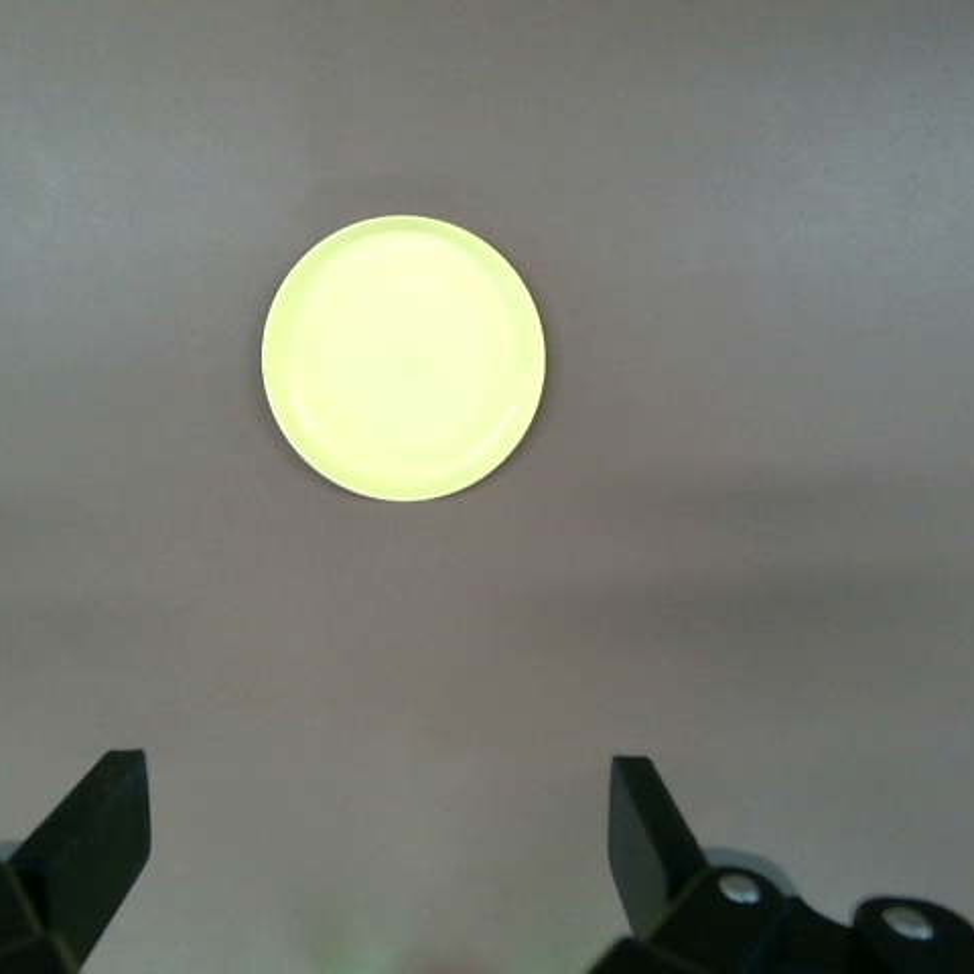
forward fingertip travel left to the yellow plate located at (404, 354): 37.7 cm.
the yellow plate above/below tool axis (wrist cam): Up by 10.8 cm.
